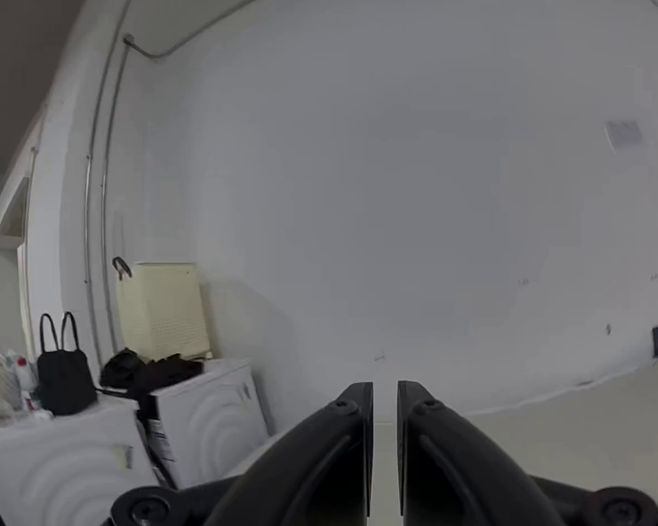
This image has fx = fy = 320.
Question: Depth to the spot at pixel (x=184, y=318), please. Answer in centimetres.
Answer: Looks like 145.0 centimetres.

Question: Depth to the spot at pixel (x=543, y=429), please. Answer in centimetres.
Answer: Looks like 80.4 centimetres.

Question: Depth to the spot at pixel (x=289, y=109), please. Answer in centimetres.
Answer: Looks like 162.6 centimetres.

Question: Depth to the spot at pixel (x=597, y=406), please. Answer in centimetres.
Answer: Looks like 78.8 centimetres.

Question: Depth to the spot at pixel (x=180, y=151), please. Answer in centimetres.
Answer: Looks like 199.4 centimetres.

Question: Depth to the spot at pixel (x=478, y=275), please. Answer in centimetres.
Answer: Looks like 117.1 centimetres.

